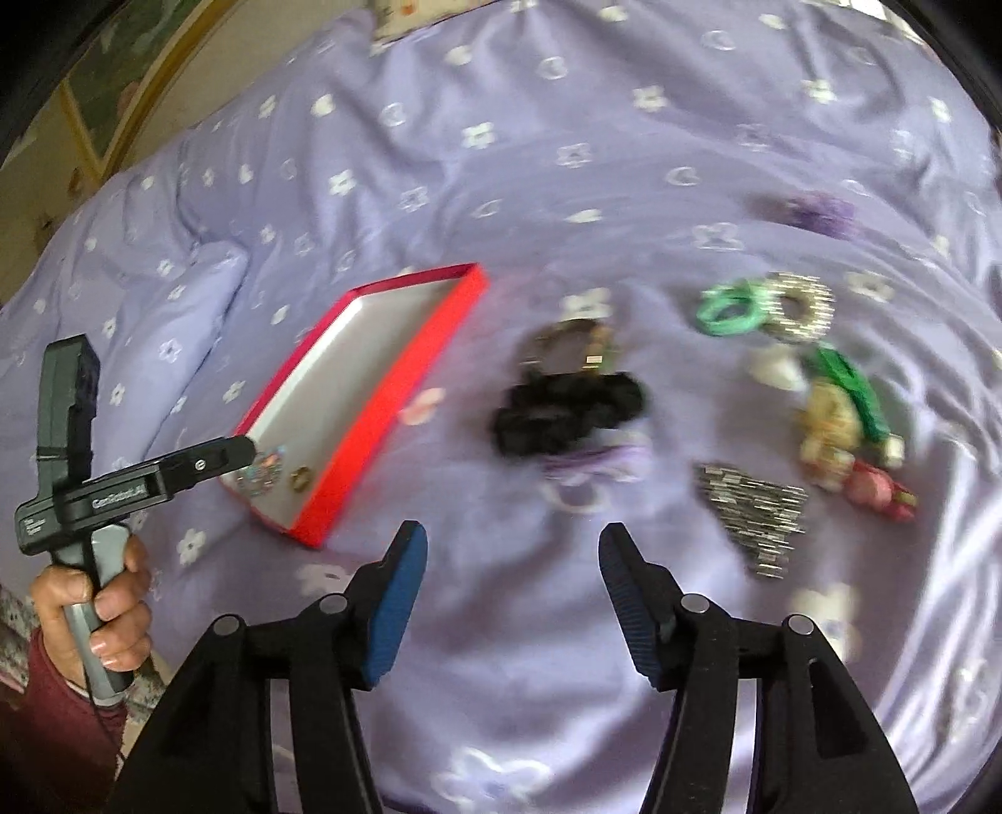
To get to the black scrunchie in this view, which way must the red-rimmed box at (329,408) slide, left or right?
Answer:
right
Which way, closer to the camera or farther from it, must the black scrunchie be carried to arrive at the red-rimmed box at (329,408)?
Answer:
farther
